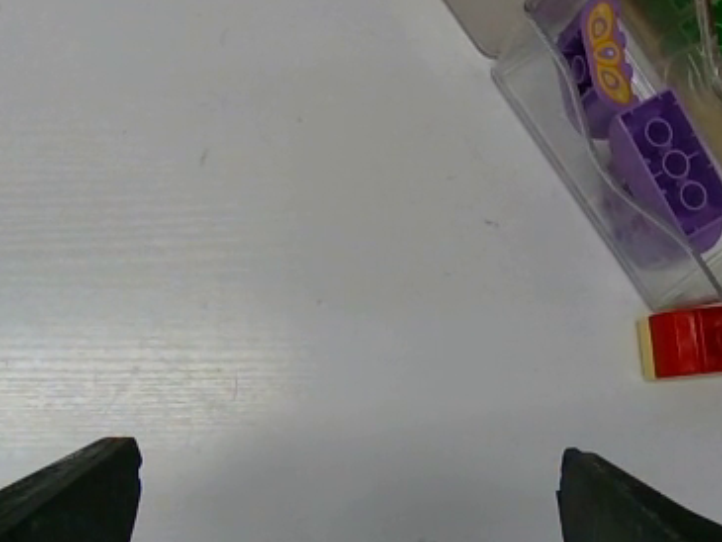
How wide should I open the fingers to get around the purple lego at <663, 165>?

~4.0 cm

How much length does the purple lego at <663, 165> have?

~7.4 cm

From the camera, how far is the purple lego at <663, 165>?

~34.5 cm

